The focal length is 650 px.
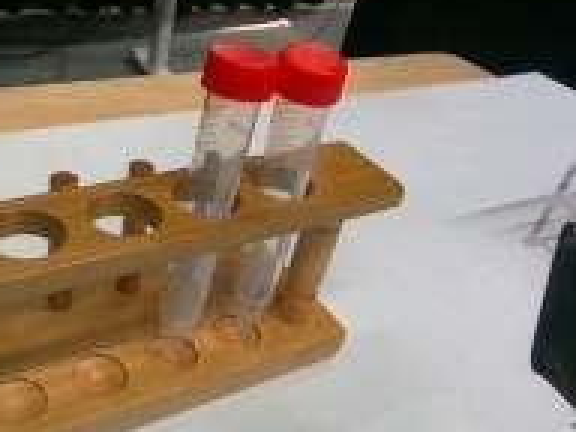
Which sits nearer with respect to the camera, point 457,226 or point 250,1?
point 457,226

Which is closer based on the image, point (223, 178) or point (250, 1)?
point (223, 178)

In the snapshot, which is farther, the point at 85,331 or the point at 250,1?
the point at 250,1

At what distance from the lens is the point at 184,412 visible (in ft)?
0.79

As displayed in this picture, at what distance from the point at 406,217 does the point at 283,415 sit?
176mm

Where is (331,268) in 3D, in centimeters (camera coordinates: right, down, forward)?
(2.0, 2.6, 33.8)

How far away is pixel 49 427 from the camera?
0.667ft

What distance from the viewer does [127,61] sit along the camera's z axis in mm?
1965

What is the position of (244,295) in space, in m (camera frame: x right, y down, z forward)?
(-0.017, 0.030, 0.247)

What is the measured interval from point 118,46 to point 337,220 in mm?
1979

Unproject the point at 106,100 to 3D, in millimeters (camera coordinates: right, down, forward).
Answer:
(-135, -86, 470)

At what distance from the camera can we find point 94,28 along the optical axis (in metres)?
2.11

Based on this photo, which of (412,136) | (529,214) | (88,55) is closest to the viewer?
(529,214)

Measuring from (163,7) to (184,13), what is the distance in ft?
2.05

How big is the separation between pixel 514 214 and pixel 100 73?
163.8cm

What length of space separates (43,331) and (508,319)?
8.80 inches

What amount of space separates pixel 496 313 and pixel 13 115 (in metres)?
0.32

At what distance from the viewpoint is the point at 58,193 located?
18.8 cm

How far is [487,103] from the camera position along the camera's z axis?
57.6 cm

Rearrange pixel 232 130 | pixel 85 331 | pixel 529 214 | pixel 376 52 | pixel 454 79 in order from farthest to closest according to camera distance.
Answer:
pixel 376 52 → pixel 454 79 → pixel 529 214 → pixel 85 331 → pixel 232 130

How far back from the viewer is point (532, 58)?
1.32 metres

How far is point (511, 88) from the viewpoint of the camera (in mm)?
621

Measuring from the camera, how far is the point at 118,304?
256 mm
